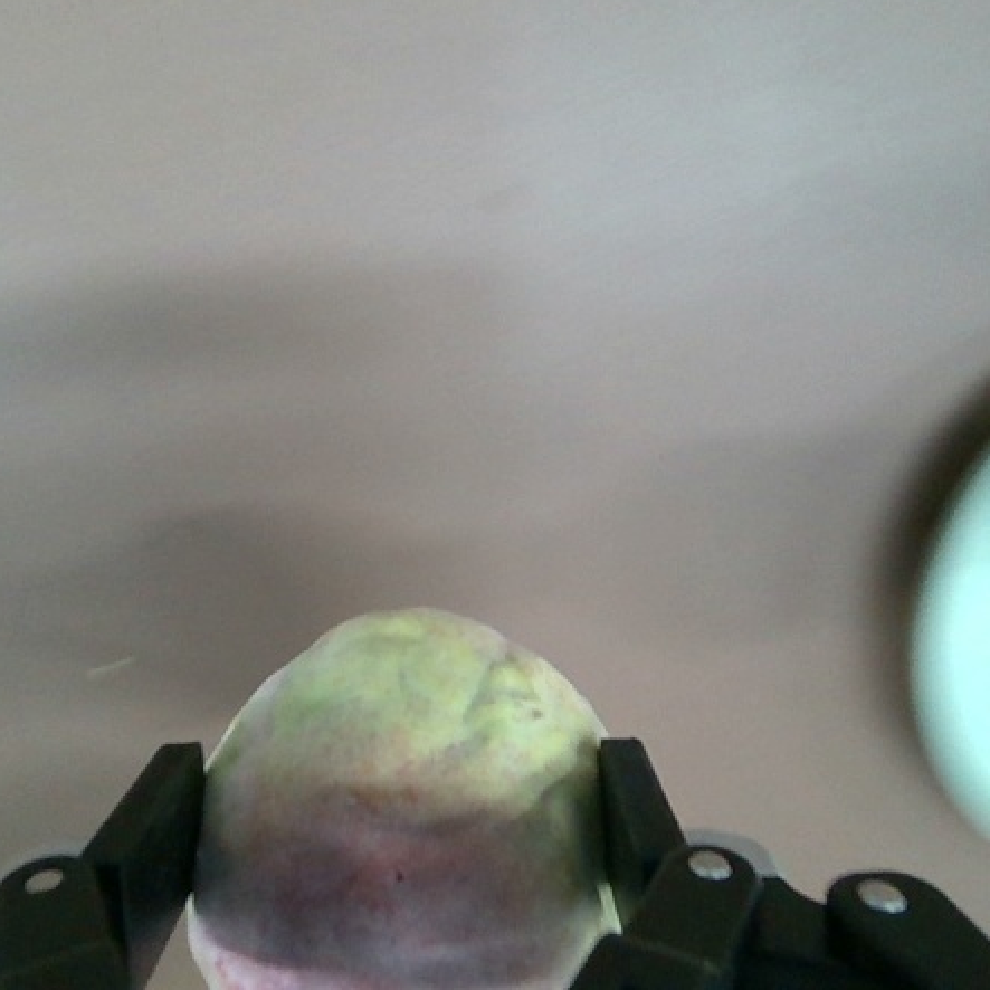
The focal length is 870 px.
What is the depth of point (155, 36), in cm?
25.6
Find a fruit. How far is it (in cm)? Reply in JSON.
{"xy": [401, 839], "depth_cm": 12.9}
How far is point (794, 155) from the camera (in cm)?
27.1
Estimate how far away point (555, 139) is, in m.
0.267
